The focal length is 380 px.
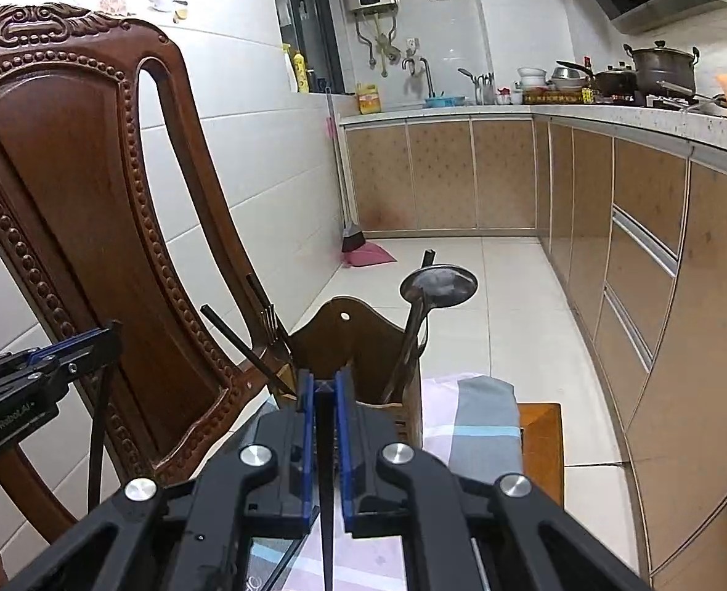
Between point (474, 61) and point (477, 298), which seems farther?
point (474, 61)

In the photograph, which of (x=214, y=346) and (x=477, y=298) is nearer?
(x=214, y=346)

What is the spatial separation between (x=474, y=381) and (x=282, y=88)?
1446mm

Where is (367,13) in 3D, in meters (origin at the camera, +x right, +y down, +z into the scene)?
(0.081, -2.007, 2.170)

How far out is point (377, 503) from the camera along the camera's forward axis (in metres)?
0.07

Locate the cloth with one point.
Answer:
(467, 413)

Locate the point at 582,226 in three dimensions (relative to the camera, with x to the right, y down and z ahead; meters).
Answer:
(0.812, -0.244, 1.212)

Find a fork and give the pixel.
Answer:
[274, 330]

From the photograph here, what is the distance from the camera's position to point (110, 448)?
0.939ft

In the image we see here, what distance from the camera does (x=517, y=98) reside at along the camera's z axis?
1.88m

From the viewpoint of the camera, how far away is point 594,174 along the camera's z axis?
102.3 centimetres

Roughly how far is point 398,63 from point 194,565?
2.85 metres

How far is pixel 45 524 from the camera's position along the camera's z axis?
0.622 ft

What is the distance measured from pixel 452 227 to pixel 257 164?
1.39 metres

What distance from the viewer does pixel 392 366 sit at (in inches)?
15.34

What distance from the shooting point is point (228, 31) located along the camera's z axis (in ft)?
3.36

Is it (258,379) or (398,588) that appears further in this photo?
(258,379)

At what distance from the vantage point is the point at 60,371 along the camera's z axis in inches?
5.04

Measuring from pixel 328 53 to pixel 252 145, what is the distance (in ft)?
5.15
